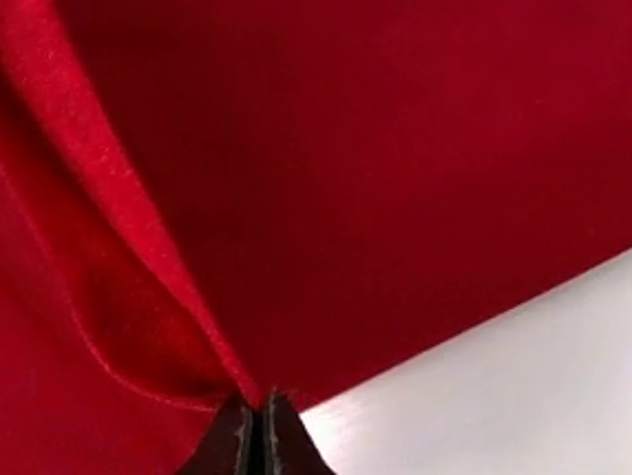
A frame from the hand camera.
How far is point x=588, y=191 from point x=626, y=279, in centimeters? approx 2.7 centimeters
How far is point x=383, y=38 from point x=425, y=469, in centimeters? approx 12.6 centimeters
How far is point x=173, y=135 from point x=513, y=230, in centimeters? approx 10.4 centimeters
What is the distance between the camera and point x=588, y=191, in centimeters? About 25.0 centimeters.
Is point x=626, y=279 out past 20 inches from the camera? nope
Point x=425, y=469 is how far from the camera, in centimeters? Roughly 24.9 centimeters from the viewpoint.
